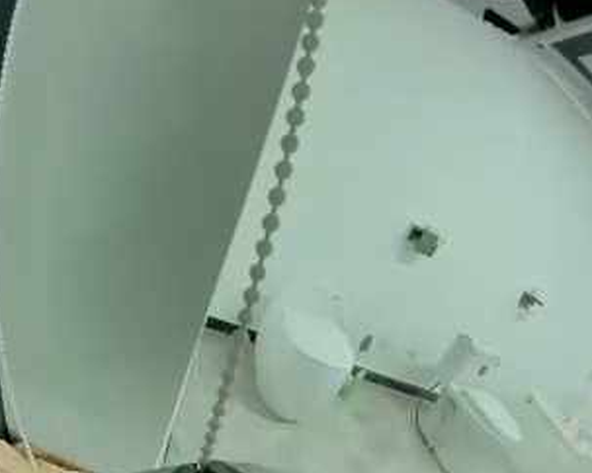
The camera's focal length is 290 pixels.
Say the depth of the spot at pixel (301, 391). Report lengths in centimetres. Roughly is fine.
approx. 125cm
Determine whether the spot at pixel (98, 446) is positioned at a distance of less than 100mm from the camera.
no
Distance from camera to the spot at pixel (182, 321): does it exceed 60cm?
no
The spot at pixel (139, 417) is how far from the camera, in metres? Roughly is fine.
approx. 0.25m
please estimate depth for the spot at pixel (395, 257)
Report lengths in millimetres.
approx. 1792mm
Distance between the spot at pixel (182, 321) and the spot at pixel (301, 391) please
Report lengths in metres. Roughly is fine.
approx. 1.21m
